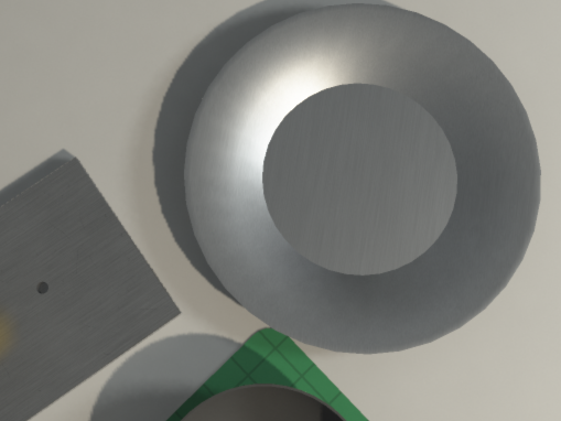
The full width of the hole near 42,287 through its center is 0.2 in.
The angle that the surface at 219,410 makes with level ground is 49°.
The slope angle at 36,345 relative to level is 0°.
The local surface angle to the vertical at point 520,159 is 71°.
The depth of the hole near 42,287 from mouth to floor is 0.2 in.
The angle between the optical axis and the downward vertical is 8°.
